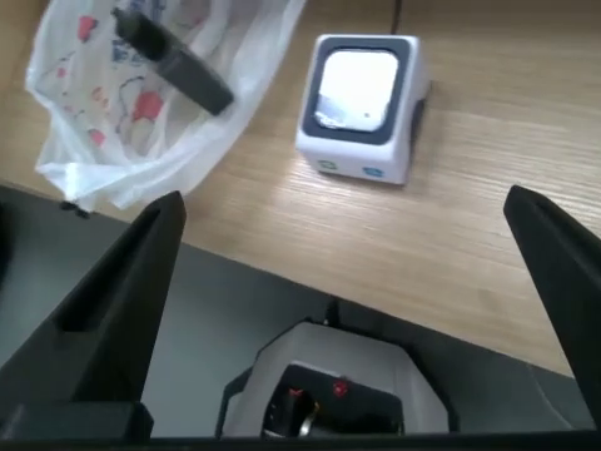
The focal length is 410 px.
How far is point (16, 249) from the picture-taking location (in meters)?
1.719

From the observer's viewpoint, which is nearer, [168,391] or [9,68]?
[9,68]

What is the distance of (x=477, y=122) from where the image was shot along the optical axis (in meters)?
0.360

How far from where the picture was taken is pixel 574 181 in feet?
1.042

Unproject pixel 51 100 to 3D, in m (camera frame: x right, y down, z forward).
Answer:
(-0.254, -0.128, 0.423)

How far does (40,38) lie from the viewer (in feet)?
1.307

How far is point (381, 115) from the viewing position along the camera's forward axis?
12.92 inches

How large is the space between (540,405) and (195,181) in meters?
0.910

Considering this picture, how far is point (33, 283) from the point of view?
1.632 m

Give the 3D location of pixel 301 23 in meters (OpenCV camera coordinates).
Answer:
(0.001, -0.230, 0.465)

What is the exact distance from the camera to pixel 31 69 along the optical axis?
0.404 metres

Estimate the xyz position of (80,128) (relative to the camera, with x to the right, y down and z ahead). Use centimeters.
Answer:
(-23.4, -10.3, 44.0)

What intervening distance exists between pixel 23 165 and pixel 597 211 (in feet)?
2.345

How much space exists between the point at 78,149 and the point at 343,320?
843mm

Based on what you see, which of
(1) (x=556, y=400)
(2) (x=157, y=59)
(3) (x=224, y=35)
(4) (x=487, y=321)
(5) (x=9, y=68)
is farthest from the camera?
(1) (x=556, y=400)

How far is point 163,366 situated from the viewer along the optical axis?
1307mm

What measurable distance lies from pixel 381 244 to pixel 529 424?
2.637 feet

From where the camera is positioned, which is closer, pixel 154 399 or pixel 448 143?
pixel 448 143

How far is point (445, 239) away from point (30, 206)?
1.902 m

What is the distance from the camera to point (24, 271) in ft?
5.485

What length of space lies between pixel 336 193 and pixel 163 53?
0.700 ft

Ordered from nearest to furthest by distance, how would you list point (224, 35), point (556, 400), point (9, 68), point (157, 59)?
1. point (157, 59)
2. point (224, 35)
3. point (9, 68)
4. point (556, 400)

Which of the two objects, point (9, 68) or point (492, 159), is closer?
point (492, 159)
